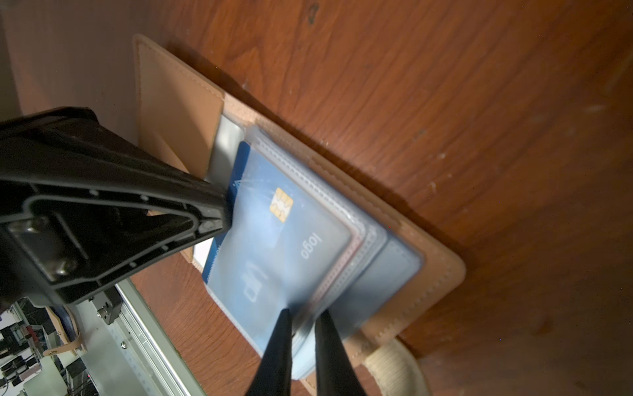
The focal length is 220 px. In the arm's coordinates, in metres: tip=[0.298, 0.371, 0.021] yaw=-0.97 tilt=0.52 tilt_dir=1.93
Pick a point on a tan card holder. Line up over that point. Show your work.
Tan card holder: pixel (183, 103)
Where the gripper would land: (304, 317)
Error right in the image ~ -0.072 m
Error up in the image ~ 0.081 m
Image right, in the arm's axes = (cos(yaw), sin(yaw)) = (cos(-0.97), sin(-0.97)) = (0.565, -0.825)
Image up, in the arm's axes = (-sin(yaw), cos(yaw)) = (0.825, 0.565)
Move = error right * image right + error up * image up = -0.072 * (0.565, -0.825) + 0.081 * (0.825, 0.565) = (0.026, 0.105) m
Goal = tip + move = (0.298, 0.371) + (0.026, 0.105) = (0.324, 0.476) m
Length of the move = sqrt(0.026**2 + 0.105**2) = 0.108 m
Already lined up (within 0.02 m)? 0.108 >= 0.02, so no
